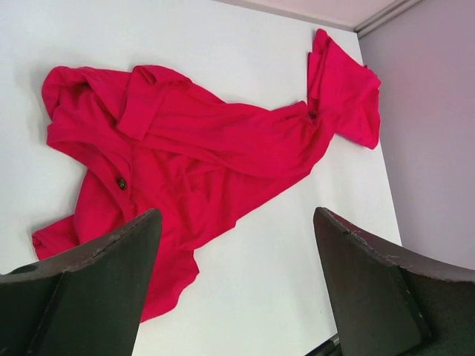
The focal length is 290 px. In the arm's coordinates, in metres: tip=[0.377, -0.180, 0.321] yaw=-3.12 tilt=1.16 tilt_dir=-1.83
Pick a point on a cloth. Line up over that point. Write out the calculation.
Cloth: pixel (159, 142)
Going straight down, the gripper lands at: (122, 230)
Error right in the image ≈ 0.041 m
Error up in the image ≈ 0.130 m
Image right, in the arm's axes = (cos(yaw), sin(yaw)) = (cos(-3.12), sin(-3.12)) = (-1.000, -0.022)
Image up, in the arm's axes = (-sin(yaw), cos(yaw)) = (0.022, -1.000)
Move = error right × image right + error up × image up = 0.041 × (-1.000, -0.022) + 0.130 × (0.022, -1.000) = (-0.038, -0.131) m
Goal = tip + move = (0.377, -0.180) + (-0.038, -0.131) = (0.339, -0.311) m
Length of the move = √((-0.038)² + (-0.131)²) = 0.136 m
Lined up before the move (within 0.02 m)? 0.136 ≥ 0.02, so no
